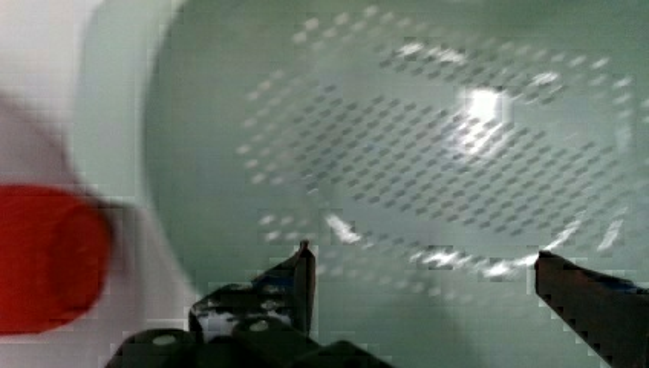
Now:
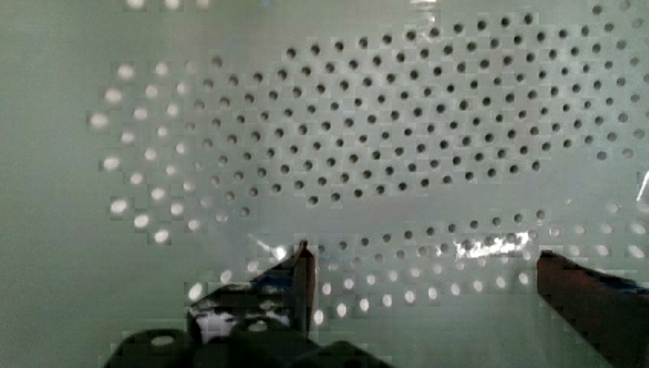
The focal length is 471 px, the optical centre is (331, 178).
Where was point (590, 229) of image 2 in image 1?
out of view
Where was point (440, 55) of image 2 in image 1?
out of view
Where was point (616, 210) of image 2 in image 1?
out of view
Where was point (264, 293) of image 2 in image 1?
on the gripper
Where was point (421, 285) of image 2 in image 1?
out of view
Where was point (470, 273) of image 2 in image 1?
out of view
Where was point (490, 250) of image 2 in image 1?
out of view
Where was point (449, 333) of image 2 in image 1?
out of view
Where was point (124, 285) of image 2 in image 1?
out of view
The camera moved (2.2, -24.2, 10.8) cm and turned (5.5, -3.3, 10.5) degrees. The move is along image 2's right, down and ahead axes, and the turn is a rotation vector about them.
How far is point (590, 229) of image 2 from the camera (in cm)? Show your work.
Same point in image 1: out of view, so can't triangulate
Estimated depth ≈ 17.6 cm
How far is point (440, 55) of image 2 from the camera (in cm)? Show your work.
Same point in image 1: out of view, so can't triangulate
Estimated depth ≈ 17.4 cm
